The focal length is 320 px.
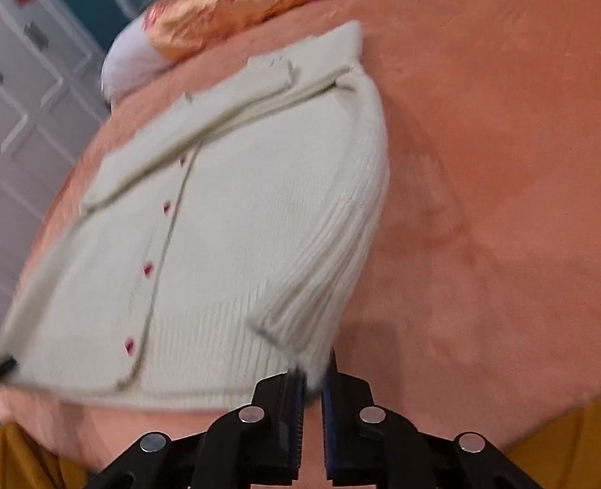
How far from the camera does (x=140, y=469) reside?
0.174 feet

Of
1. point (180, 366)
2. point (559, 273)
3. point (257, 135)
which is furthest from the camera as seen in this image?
point (257, 135)

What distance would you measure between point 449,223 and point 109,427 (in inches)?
12.16

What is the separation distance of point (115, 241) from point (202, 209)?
14.4cm

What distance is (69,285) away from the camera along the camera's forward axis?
340mm

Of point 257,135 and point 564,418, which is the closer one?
point 564,418

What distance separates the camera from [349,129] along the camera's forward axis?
0.26 metres

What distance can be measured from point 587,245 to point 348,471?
0.18 metres

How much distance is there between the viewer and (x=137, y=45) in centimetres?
87.3

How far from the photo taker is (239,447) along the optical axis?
0.06 metres

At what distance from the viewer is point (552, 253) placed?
0.14 metres

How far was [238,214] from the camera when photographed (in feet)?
0.85

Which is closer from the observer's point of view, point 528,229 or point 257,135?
point 528,229

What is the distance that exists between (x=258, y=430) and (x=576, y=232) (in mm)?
196

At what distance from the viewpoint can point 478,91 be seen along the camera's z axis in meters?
0.24

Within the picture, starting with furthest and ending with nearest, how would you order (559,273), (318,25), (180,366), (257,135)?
(318,25), (257,135), (180,366), (559,273)

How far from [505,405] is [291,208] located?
0.19 metres

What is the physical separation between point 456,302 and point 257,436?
0.13 meters

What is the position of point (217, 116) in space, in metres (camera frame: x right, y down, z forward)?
(-0.108, -0.168, 0.389)

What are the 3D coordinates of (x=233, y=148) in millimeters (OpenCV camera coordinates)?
(-74, -105, 336)

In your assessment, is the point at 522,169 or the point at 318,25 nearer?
the point at 522,169

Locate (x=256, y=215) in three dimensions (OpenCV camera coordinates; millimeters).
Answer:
(-34, -23, 247)

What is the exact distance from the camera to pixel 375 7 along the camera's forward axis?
0.51m
